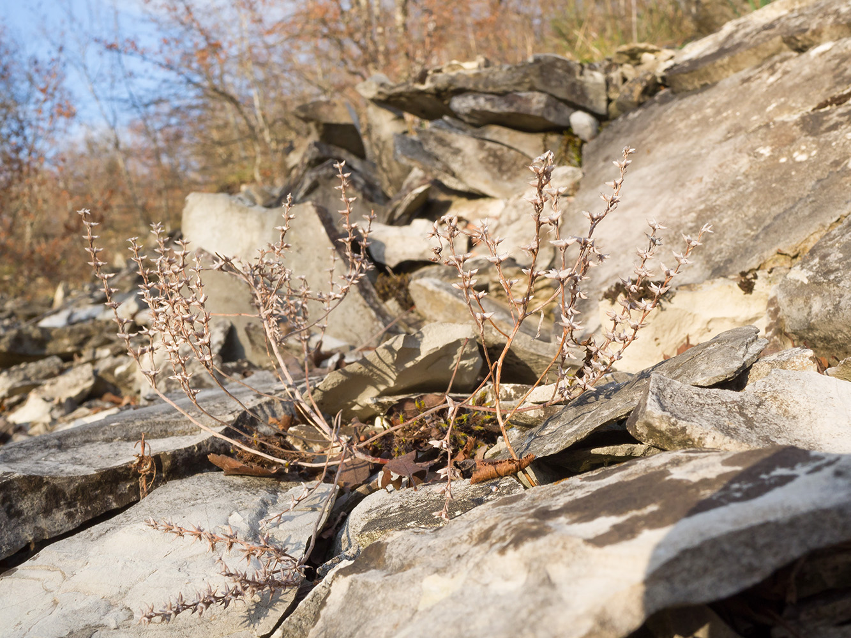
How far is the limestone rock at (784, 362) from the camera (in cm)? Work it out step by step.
Opposite edges: (748, 373), (816, 358)
Physical span ~ 28.1 cm
Span in pixels = sqrt((816 - 748)**2 + (373 - 358)**2) = 70 px
Focal length ~ 550 px
Distance = focal length * physical span / span in pixels = 550 * 28.1 / 70 = 220.8 cm
